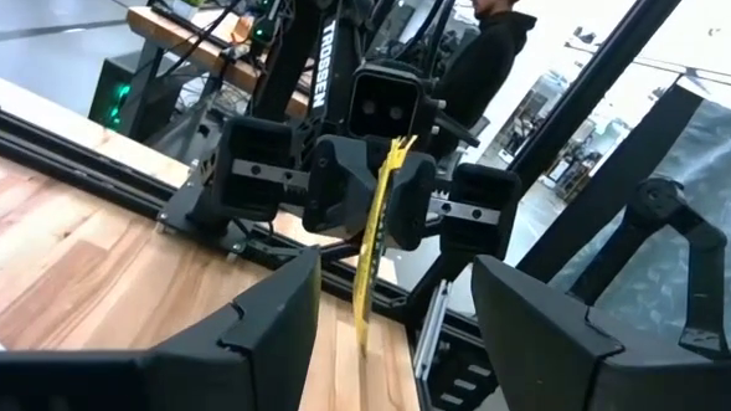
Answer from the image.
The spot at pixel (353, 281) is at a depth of 26.9 inches.
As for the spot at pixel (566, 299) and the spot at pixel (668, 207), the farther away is the spot at pixel (668, 207).
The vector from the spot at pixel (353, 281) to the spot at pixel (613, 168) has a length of 87.1 inches.
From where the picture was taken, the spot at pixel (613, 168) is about 90.8 inches away.
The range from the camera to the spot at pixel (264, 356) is 2.4 inches.
